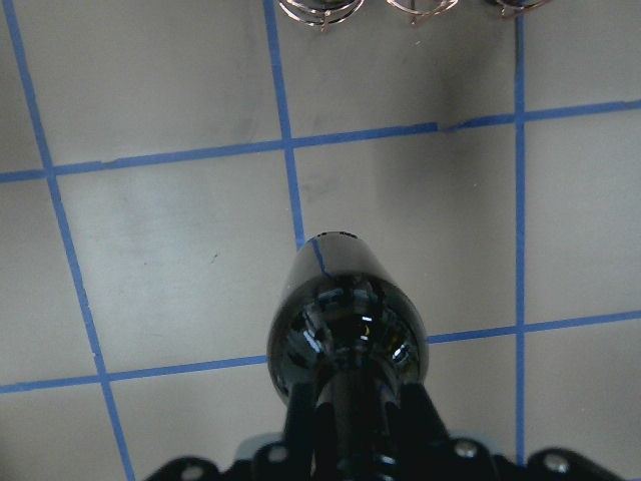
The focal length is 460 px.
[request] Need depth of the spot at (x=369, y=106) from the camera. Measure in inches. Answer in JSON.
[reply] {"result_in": 18.3}
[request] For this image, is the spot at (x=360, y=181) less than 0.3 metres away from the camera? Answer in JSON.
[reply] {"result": false}
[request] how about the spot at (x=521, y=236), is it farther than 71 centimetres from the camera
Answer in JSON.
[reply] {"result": false}
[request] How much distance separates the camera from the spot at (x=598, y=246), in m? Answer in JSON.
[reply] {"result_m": 0.513}
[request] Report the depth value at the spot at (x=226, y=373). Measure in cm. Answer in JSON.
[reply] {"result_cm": 53.9}
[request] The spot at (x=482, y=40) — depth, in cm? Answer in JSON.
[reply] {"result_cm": 45.2}
